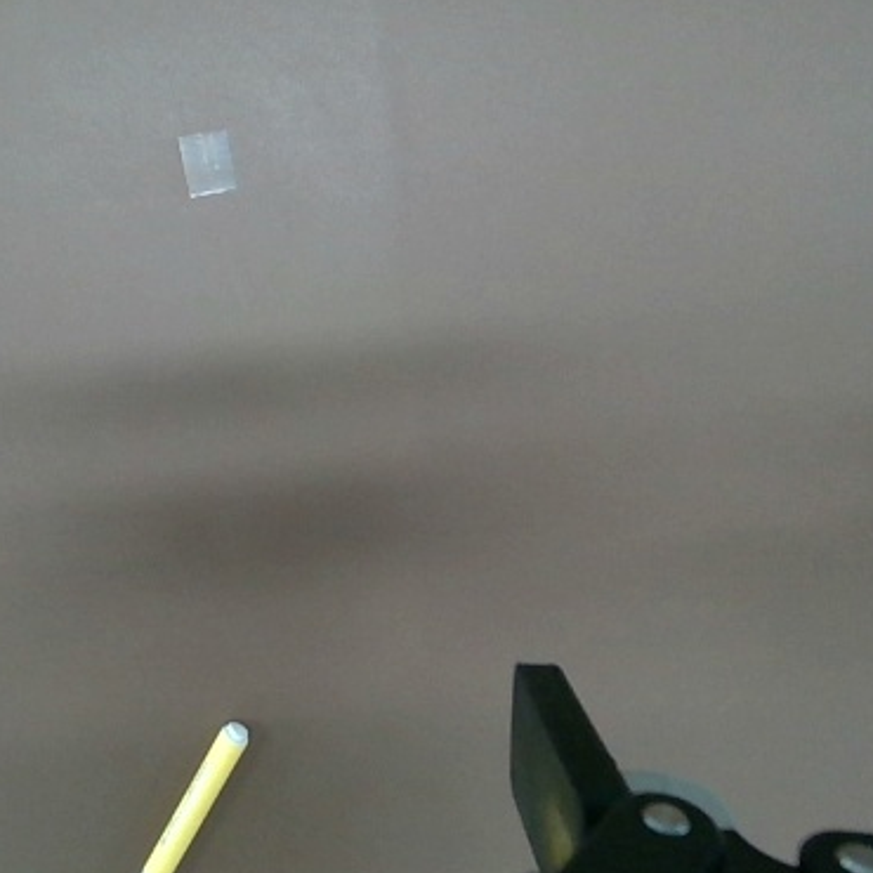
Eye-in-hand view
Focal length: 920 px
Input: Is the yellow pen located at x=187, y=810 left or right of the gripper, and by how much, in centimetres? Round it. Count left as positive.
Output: 5
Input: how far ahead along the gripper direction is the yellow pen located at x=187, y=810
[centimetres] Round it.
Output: 30
